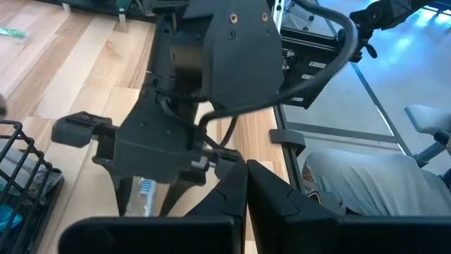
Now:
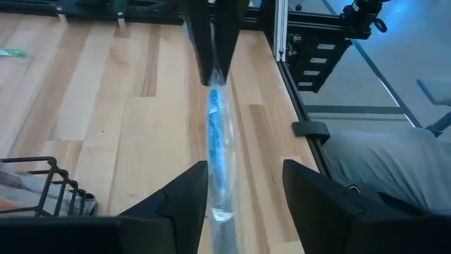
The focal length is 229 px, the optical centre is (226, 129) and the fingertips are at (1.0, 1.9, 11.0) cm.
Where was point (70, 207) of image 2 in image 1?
[31, 175]
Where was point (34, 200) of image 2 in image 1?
out of view
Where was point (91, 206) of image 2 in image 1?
[56, 180]
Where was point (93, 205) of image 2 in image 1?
[58, 180]
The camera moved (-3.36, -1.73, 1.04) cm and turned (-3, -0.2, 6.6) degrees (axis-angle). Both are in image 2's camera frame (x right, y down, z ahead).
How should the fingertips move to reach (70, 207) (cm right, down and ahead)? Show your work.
Match in image 1: (31, 175)
Lens distortion: small
Corrected for the turn = (31, 175) rotated by (3, 0.2, -6.6) degrees = (40, 184)
Parallax in x = 40 - 70 = -30 px
Pixels from centre = 40 - 226 = -186 px
Depth = (focal length * move right - pixels from centre * move ahead) / parallax = (229 * (-3.36) - (-186) * 1.04) / (-30) = (-769.44 - (-193.44)) / (-30) = -576 / (-30) = 19.2 cm
Right of the camera: about -13.3 cm
Down from the camera: about 6.7 cm
From the fingertips = (right, down, depth) - fingertips = (-13.3, 6.7, 19.2) - (1.0, 1.9, 11.0) = (-14.3, 4.8, 8.2) cm
Is that point where the fingertips would close? no
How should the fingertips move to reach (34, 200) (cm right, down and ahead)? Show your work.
Match in image 1: out of view, so can't triangulate
Estimated depth: about 16.8 cm
Right of the camera: about -14.4 cm
Down from the camera: about 5.3 cm
From the fingertips = (right, down, depth) - fingertips = (-14.4, 5.3, 16.8) - (1.0, 1.9, 11.0) = (-15.4, 3.4, 5.8) cm
Is that point where the fingertips would close? no
